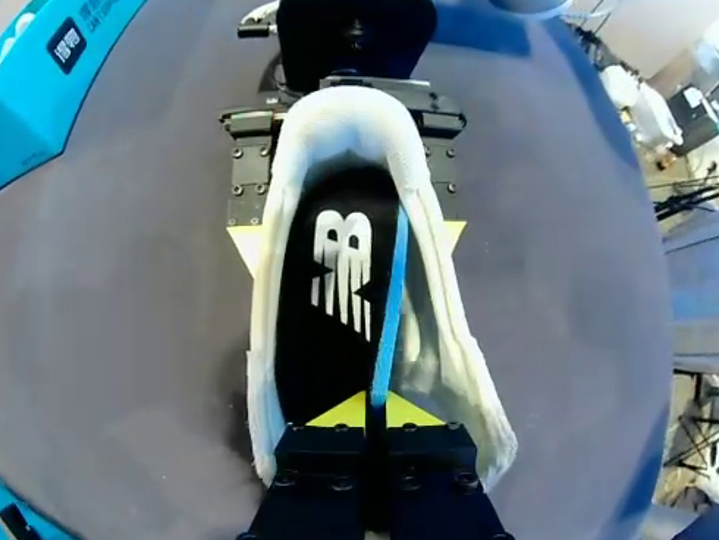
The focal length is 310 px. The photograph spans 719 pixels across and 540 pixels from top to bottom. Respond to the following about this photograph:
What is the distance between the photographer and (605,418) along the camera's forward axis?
182 millimetres

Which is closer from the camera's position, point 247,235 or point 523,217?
point 247,235

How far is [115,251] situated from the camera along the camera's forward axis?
181mm

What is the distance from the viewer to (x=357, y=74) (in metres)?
0.137

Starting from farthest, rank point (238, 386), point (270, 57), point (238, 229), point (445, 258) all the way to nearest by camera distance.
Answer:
point (270, 57), point (238, 386), point (238, 229), point (445, 258)

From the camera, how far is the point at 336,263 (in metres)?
0.112

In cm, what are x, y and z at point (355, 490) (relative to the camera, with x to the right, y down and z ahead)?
(-0.2, 5.5, 6.4)

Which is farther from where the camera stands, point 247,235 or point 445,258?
point 247,235

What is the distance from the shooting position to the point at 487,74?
23.4 centimetres

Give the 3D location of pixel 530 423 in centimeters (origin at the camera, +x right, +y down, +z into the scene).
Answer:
(12.2, 11.1, 17.9)

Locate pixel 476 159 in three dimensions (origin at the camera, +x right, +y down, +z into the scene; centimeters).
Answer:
(8.7, -8.5, 21.3)

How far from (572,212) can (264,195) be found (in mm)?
236

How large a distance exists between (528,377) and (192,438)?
23.5 centimetres

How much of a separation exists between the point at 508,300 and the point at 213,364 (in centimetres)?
19.9

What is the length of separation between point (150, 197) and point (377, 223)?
0.187 metres

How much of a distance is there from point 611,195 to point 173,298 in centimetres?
38.1

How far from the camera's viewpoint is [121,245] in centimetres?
18.2

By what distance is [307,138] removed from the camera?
8.7cm

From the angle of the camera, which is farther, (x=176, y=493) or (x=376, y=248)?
(x=176, y=493)

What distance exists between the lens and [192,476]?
156mm

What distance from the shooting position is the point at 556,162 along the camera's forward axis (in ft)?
0.726

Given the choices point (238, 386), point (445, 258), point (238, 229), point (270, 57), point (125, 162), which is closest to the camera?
point (445, 258)

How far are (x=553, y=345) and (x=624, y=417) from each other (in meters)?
0.130
